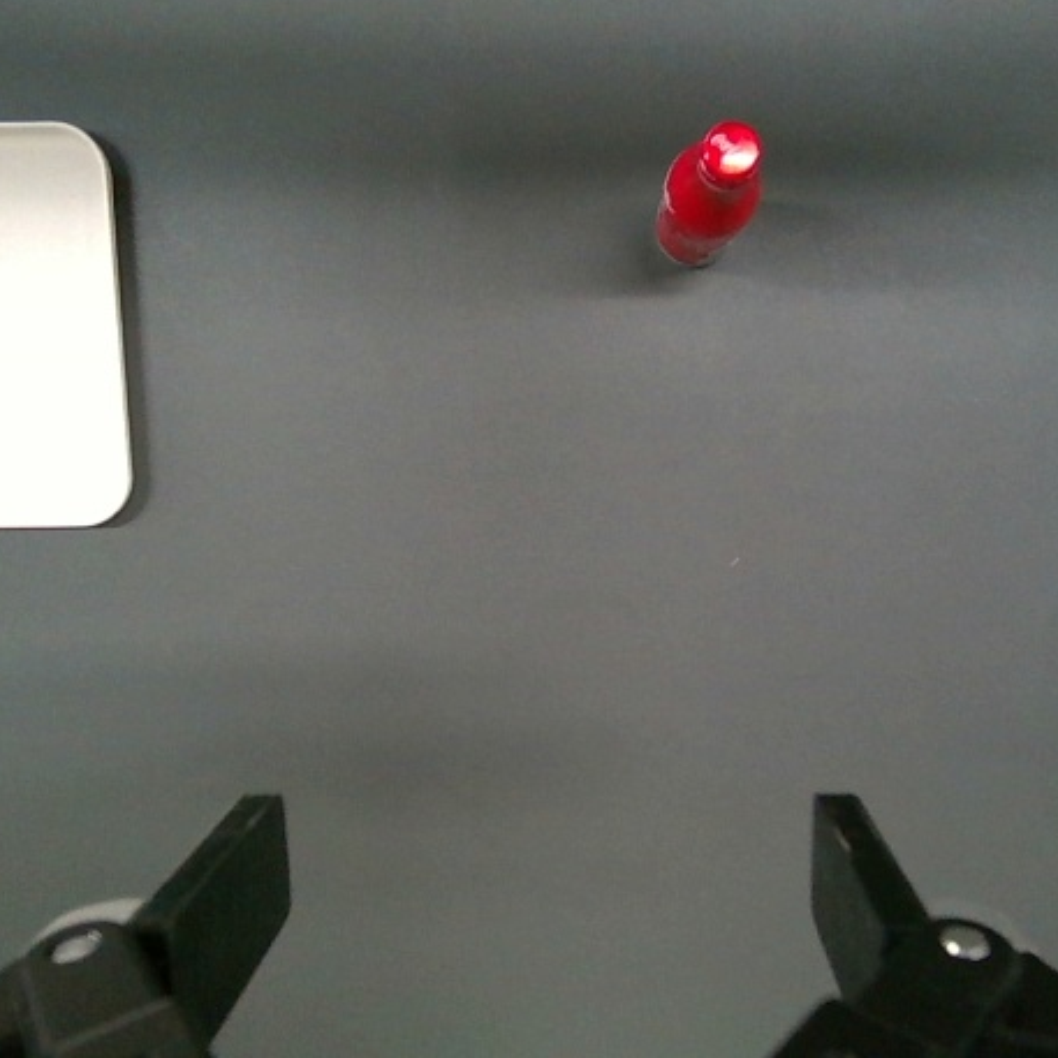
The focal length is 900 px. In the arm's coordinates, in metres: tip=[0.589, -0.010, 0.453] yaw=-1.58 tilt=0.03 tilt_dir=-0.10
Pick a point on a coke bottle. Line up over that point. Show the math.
Coke bottle: pixel (709, 197)
Where the gripper would land: (583, 519)
Offset right in the picture ~ 0.068 m
Offset up in the picture ~ 0.177 m
Picture right, in the arm's axes = (cos(yaw), sin(yaw)) = (cos(-1.58), sin(-1.58)) = (-0.009, -1.000)
Picture up, in the arm's axes = (-sin(yaw), cos(yaw)) = (1.000, -0.009)
Move = offset right * picture right + offset up * picture up = 0.068 * (-0.009, -1.000) + 0.177 * (1.000, -0.009) = (0.176, -0.070) m
Goal = tip + move = (0.589, -0.010) + (0.176, -0.070) = (0.765, -0.080) m
Distance to move = sqrt(0.176**2 + (-0.070)**2) = 0.189 m
Lined up before moving (within 0.02 m)? 0.189 >= 0.02, so no
